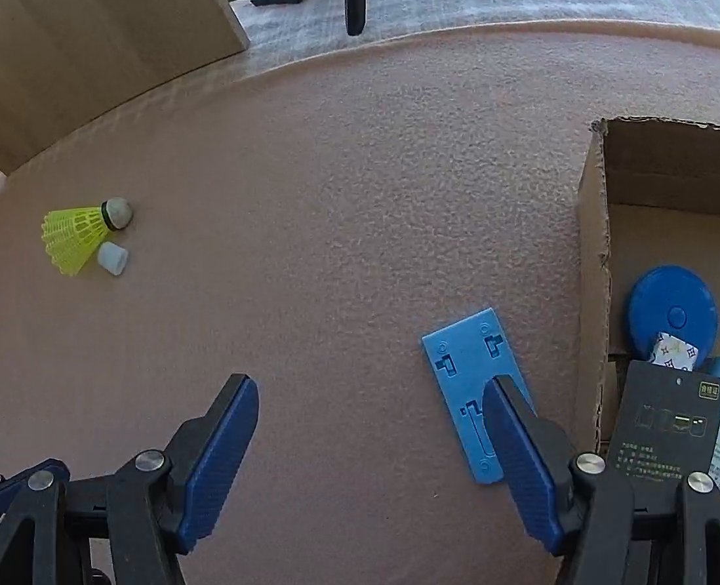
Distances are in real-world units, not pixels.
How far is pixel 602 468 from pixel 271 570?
0.18 meters

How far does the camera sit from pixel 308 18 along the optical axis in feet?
0.91

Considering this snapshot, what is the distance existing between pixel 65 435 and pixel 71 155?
1.006 ft

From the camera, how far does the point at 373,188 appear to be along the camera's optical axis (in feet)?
0.67

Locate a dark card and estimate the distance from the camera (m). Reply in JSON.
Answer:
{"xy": [665, 434], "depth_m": 0.103}

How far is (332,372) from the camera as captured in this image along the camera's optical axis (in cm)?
18.6

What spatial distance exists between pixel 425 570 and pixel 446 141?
21.0 cm

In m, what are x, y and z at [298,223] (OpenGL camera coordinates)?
(-0.033, 0.037, -0.214)

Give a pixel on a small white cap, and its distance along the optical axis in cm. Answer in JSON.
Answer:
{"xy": [113, 258], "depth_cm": 25.8}

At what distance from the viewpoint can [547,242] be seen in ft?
0.55

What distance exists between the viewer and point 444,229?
18.6 centimetres

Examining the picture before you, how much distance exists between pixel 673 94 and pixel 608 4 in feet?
0.30

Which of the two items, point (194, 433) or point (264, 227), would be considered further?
point (264, 227)

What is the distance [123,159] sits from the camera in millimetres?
302

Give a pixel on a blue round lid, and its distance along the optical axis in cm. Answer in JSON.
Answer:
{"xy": [673, 317], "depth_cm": 12.2}

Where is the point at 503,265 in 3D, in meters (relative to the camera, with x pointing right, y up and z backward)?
(0.064, 0.012, -0.172)

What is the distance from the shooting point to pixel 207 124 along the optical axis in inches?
10.59

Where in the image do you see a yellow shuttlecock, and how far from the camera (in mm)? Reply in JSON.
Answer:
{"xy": [82, 234], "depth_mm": 257}

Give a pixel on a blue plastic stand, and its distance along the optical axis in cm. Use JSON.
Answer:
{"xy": [472, 378], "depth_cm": 16.0}

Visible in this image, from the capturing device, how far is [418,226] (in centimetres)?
19.1

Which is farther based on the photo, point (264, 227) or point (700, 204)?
point (264, 227)

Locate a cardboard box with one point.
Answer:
[593,241]
